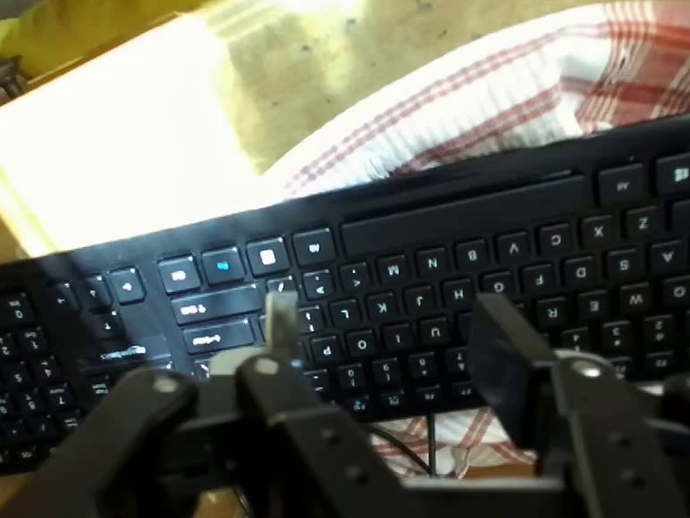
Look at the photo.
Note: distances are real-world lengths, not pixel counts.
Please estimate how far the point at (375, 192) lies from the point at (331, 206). roughly 0.8 inches
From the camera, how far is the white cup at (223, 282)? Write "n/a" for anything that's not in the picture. n/a
